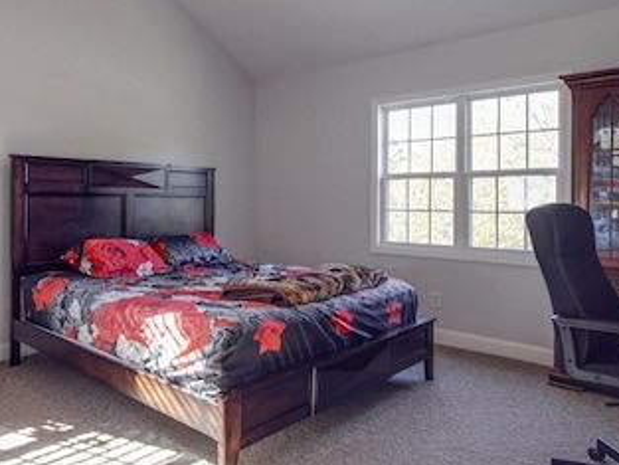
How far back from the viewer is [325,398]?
9.11 feet

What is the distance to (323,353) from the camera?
109 inches

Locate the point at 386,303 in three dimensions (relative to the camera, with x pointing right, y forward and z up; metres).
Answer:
(0.40, 3.34, -0.40)

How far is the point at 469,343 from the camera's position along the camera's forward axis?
15.4 feet

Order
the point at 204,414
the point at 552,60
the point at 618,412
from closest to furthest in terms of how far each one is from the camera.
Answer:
1. the point at 204,414
2. the point at 618,412
3. the point at 552,60

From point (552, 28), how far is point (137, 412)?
3.84 m

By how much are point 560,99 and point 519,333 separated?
5.61 ft

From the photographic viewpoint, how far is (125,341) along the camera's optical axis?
2.68m

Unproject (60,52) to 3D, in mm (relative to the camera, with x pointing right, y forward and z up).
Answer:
(-1935, 3870, 1403)

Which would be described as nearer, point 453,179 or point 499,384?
point 499,384

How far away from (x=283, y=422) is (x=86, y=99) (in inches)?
117

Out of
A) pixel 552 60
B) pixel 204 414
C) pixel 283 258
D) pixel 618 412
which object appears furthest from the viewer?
pixel 283 258

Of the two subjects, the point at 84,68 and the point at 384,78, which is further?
the point at 384,78

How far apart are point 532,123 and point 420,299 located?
161 cm

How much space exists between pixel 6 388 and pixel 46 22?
266 centimetres

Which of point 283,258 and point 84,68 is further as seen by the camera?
point 283,258

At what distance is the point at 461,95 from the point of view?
469 cm

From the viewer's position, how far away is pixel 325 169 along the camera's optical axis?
5.31m

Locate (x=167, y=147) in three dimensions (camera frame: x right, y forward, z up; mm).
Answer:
(-1322, 4824, 783)

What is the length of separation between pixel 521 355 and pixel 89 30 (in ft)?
13.5

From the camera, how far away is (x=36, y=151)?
12.3 feet

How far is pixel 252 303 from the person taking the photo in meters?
2.77

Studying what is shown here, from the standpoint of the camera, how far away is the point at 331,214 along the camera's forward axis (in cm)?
529
